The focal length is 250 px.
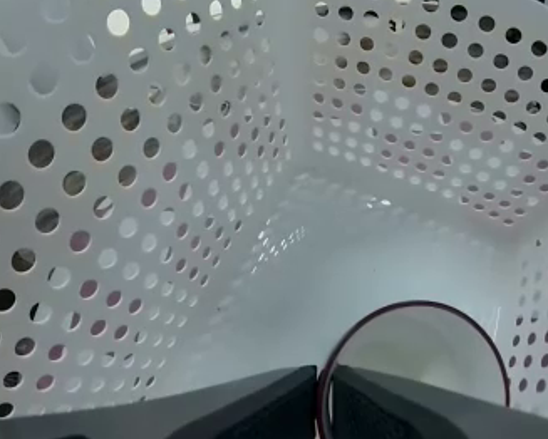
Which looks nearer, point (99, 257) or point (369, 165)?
point (99, 257)

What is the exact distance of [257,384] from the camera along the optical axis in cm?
8.5

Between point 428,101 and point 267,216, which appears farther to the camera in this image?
point 267,216

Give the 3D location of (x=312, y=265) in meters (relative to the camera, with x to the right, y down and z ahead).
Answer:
(0.030, 0.036, 0.196)

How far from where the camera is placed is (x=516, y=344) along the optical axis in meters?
0.114

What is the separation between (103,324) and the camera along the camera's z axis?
0.119 m

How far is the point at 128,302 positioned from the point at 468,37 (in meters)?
0.231

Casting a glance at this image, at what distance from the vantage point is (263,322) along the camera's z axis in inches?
7.10

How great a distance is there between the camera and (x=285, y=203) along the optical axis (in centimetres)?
22.6

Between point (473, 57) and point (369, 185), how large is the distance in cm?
12.8

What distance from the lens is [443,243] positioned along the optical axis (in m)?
0.182

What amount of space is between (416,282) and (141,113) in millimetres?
209

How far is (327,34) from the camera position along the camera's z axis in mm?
141

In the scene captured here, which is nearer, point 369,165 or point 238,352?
point 238,352

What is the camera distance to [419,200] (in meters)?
0.192

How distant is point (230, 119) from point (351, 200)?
122mm

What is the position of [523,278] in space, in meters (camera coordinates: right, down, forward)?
(0.193, 0.043, 0.135)

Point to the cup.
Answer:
[443, 359]
